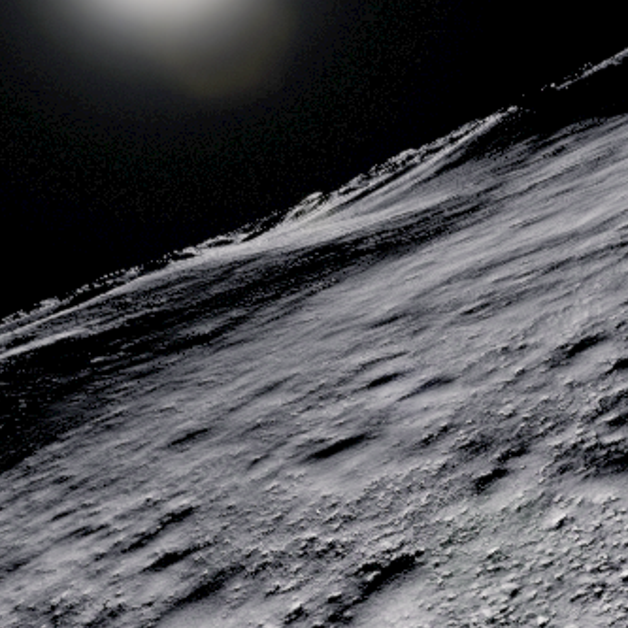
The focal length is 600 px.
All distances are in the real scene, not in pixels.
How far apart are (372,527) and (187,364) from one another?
39.0ft

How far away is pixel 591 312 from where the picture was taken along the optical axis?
8.38 meters

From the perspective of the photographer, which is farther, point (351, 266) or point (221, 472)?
point (351, 266)

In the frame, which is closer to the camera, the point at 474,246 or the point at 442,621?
the point at 442,621

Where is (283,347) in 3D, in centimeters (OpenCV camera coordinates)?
(-68, 79, 1457)

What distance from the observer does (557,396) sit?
6.60 m

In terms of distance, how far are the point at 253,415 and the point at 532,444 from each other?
5939mm

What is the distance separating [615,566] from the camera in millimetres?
3938

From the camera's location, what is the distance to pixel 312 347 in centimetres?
1351

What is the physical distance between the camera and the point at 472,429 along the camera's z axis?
6.84m

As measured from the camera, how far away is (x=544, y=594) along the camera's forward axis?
159 inches

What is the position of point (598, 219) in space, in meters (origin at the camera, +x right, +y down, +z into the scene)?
(6.41, -2.12, 13.06)

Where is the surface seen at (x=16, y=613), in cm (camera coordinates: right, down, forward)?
(-363, 367, 786)

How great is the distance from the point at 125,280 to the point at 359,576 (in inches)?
1966

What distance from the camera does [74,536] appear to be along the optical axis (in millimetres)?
9412

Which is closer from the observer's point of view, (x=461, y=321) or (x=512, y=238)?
(x=461, y=321)

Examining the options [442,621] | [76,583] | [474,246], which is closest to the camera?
[442,621]

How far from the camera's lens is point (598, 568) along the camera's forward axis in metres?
4.00

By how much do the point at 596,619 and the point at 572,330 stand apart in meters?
5.08

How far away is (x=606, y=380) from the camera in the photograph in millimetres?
6427

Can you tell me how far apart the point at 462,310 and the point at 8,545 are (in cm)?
874

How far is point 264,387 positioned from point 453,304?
4133 mm

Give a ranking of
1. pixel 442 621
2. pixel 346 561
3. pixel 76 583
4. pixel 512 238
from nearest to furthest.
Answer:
pixel 442 621
pixel 346 561
pixel 76 583
pixel 512 238
